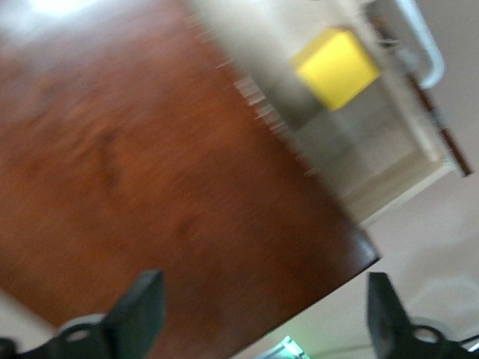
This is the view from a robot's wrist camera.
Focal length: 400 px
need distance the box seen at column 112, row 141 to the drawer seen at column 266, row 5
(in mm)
The distance is about 175 millimeters.
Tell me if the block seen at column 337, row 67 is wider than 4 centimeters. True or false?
true
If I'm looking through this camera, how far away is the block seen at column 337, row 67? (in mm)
Roughly 332 millimeters from the viewpoint.
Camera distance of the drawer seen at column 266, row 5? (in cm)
It's 35.6 centimeters away.
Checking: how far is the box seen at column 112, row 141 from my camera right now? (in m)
The depth is 0.282 meters.
